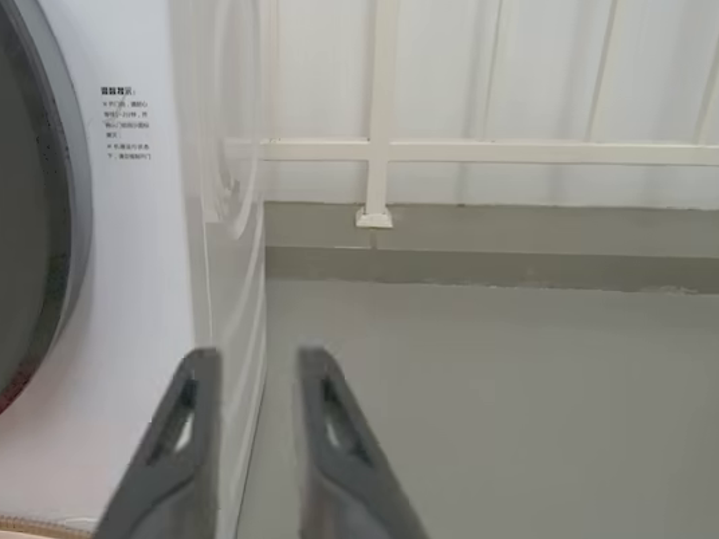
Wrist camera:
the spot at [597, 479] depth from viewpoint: 33 inches
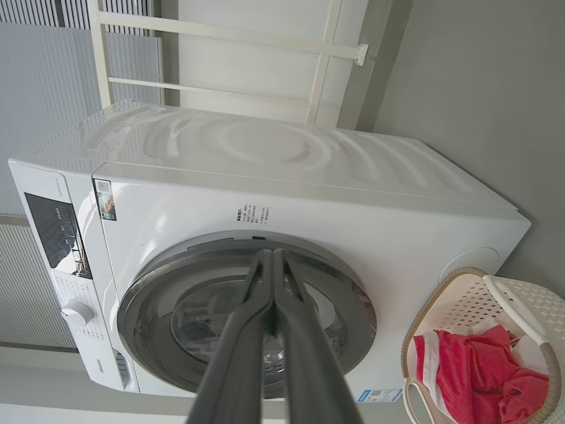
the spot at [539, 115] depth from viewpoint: 20 inches
